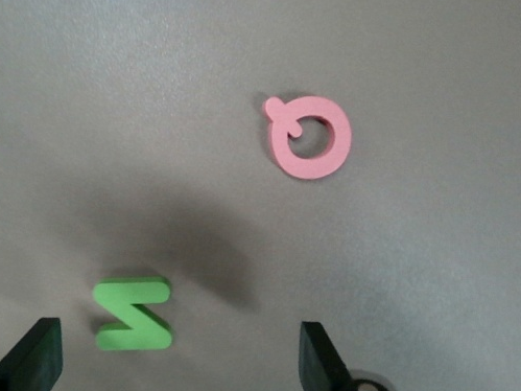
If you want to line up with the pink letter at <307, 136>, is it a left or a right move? right
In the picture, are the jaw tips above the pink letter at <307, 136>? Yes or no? No.
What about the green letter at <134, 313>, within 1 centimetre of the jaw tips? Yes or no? No.
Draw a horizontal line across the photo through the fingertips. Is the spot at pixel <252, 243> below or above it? Above.
